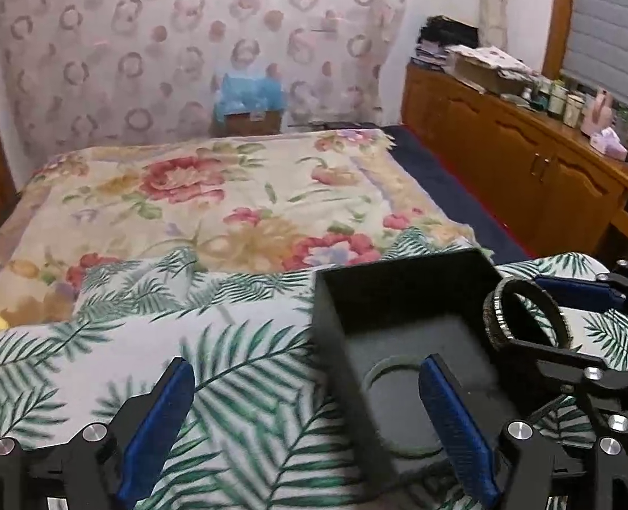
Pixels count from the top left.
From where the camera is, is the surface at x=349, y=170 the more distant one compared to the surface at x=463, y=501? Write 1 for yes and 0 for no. 1
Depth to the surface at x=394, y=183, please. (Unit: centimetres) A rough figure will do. 105
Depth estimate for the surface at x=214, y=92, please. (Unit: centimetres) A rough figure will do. 172
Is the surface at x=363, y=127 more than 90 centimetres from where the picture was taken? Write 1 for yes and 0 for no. 1
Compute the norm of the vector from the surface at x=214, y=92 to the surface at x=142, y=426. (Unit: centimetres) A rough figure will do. 196
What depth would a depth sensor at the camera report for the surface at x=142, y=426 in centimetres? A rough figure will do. 7
